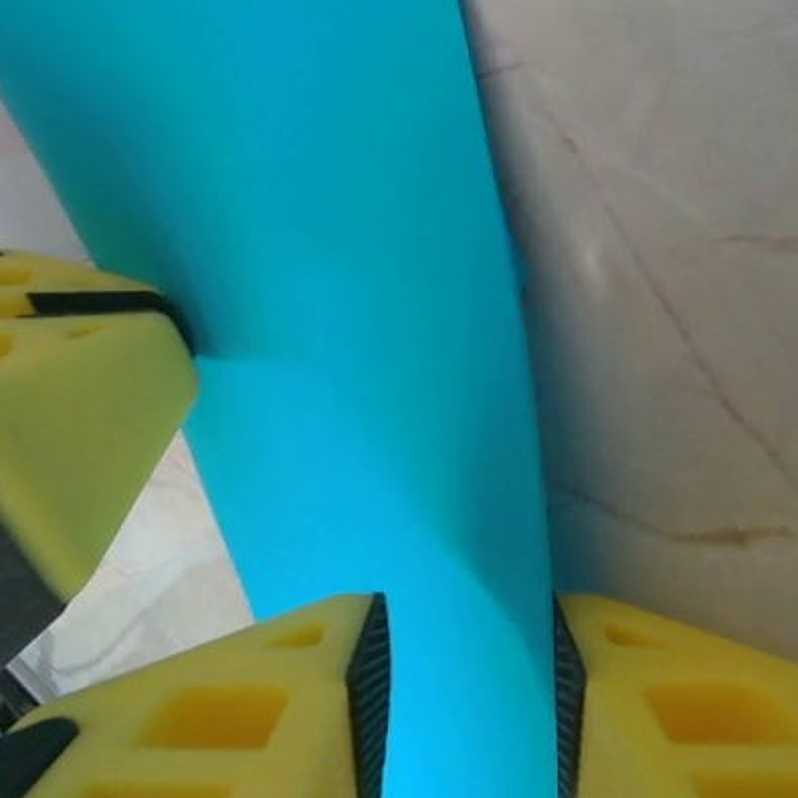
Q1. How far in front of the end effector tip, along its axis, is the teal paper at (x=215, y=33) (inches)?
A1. 1.3 in ahead.

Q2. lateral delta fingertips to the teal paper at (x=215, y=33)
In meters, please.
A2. Something like 0.030 m left.

